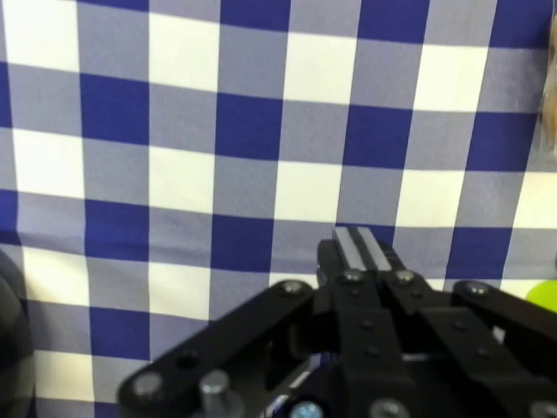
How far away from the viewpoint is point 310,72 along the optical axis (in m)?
0.283

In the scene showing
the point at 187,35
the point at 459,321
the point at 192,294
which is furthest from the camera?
the point at 192,294

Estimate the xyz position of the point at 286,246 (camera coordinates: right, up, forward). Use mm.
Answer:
(6, -28, 313)

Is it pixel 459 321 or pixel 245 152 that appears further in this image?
pixel 245 152

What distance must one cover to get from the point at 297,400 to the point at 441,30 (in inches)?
10.60

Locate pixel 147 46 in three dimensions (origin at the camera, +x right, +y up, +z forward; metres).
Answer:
(-0.084, 0.104, 0.272)

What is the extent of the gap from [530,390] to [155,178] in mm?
259

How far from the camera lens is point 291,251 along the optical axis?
314 mm

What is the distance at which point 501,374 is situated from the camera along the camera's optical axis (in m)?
0.083

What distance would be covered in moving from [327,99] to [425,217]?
11.3cm

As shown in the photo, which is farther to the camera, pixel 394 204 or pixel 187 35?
pixel 394 204

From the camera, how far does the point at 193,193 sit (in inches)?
11.76

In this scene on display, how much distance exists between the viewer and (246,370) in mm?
97

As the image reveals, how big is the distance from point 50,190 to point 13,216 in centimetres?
3.3

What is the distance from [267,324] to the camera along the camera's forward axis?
0.340ft

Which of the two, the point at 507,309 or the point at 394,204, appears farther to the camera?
the point at 394,204

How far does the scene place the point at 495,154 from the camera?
30.5 centimetres

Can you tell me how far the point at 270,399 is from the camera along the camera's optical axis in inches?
4.36

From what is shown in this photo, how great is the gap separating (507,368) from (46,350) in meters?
0.331

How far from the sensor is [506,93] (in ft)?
0.968

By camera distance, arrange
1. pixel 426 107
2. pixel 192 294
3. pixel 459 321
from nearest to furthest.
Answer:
pixel 459 321
pixel 426 107
pixel 192 294

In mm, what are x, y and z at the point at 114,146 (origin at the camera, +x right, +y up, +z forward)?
(-111, 43, 287)

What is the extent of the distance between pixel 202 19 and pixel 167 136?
0.078m
